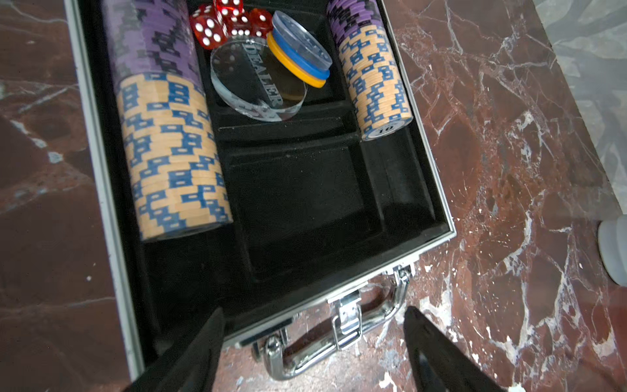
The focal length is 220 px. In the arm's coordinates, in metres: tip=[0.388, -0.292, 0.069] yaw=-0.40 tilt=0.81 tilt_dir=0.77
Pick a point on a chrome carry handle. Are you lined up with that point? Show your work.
Chrome carry handle: pixel (272, 356)
Spot straight below the gripper: (299, 310)
Offset right in the image ≈ -0.007 m
Offset up in the image ≈ -0.027 m
Image right, in the arm's axes = (cos(yaw), sin(yaw)) = (cos(-0.40), sin(-0.40)) = (0.921, -0.389)
Image up, in the arm's axes = (-sin(yaw), cos(yaw)) = (0.389, 0.921)
Move = offset right × image right + offset up × image up = -0.007 × (0.921, -0.389) + (-0.027) × (0.389, 0.921) = (-0.017, -0.022) m
Goal = tip + move = (0.388, -0.292) + (-0.017, -0.022) = (0.371, -0.314) m
Length of the move = √((-0.017)² + (-0.022)²) = 0.028 m
Lined up (within 0.02 m)? 0.028 ≥ 0.02, so no
